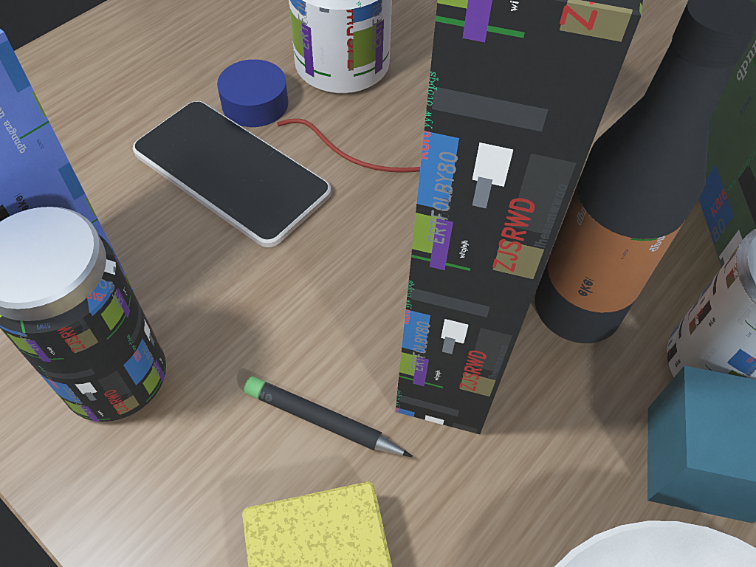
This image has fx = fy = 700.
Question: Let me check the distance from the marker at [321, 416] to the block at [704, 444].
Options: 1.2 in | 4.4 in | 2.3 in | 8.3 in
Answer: 8.3 in

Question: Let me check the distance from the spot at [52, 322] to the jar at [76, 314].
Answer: 0.4 in

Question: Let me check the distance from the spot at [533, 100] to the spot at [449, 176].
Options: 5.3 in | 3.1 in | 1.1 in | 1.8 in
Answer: 1.8 in

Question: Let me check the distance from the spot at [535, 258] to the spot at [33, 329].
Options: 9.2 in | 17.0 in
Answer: 9.2 in

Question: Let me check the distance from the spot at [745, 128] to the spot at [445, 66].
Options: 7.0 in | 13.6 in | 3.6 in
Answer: 13.6 in

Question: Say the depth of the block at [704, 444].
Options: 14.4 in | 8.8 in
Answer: 14.4 in

